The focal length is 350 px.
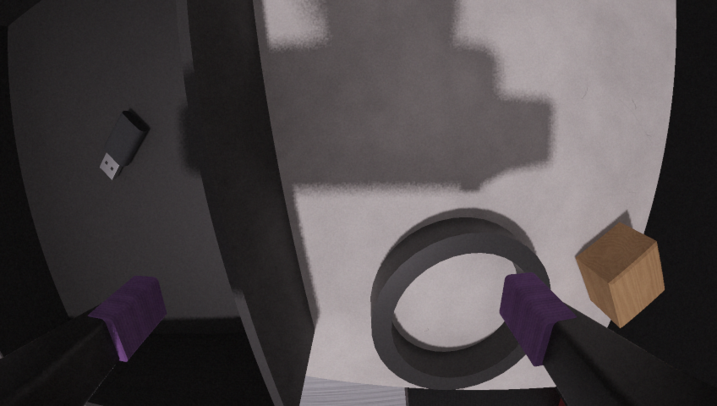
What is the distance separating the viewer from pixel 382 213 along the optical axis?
173 millimetres

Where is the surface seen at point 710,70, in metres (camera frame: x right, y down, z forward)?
(0.359, -0.135, 0.206)

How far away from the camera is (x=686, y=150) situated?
269 mm

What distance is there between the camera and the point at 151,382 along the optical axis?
0.14 m

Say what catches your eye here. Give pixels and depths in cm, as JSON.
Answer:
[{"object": "cube", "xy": [621, 272], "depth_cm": 14.2}, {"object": "bin", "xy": [151, 198], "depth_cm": 17.0}, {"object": "USB stick", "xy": [123, 143], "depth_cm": 15.3}]

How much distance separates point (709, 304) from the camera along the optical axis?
0.24 metres

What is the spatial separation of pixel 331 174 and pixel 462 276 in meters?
0.09

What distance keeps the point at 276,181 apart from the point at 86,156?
126 mm

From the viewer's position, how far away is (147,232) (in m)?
0.17

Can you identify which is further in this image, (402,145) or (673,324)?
(673,324)

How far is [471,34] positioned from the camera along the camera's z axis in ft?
0.49

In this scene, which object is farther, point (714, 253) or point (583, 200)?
point (714, 253)

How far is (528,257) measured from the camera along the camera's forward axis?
0.15 meters

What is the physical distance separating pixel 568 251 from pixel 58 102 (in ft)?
1.06

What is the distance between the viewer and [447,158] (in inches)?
6.53

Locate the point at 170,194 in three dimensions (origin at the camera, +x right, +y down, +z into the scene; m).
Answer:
(-0.101, -0.005, 0.169)

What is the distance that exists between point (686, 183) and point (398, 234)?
1.220ft

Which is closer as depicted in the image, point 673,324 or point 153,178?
point 153,178
